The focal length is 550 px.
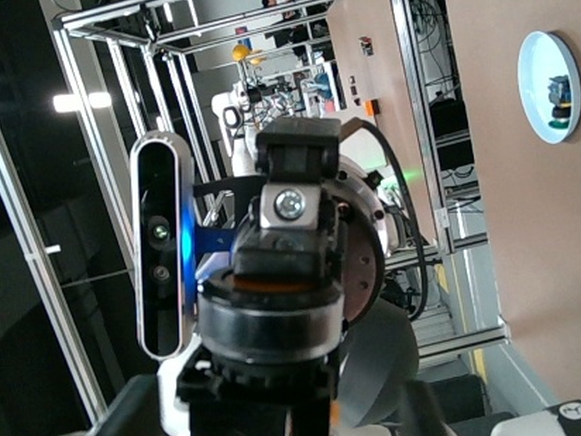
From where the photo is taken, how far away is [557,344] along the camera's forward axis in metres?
1.107

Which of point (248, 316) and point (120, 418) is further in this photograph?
point (248, 316)

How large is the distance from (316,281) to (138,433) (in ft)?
0.280

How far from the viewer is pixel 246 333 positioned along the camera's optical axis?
0.190 metres

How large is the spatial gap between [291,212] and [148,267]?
93 mm

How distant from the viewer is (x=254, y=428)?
189 millimetres

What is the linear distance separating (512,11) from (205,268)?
2.921 feet

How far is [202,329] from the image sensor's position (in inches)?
8.01

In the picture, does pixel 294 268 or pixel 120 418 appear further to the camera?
pixel 294 268

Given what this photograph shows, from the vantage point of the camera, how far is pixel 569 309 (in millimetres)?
1008

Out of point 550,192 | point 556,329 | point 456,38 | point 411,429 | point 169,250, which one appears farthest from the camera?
point 456,38

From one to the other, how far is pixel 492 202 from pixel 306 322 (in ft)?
4.023

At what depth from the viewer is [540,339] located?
1.205 m

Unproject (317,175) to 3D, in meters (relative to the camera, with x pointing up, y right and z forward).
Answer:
(0.018, 0.012, 0.232)

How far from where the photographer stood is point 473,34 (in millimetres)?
1160

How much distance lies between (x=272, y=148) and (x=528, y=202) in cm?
98.3

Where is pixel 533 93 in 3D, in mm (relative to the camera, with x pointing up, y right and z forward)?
(211, 413, 899)

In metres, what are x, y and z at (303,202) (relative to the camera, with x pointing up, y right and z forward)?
(0.006, 0.006, 0.222)

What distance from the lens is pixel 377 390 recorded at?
40.8cm

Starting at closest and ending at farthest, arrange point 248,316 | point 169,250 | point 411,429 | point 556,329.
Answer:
1. point 411,429
2. point 248,316
3. point 169,250
4. point 556,329

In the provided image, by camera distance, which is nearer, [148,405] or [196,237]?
[148,405]

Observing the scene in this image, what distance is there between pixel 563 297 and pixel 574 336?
77 mm

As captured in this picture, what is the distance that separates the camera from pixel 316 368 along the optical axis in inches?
7.85
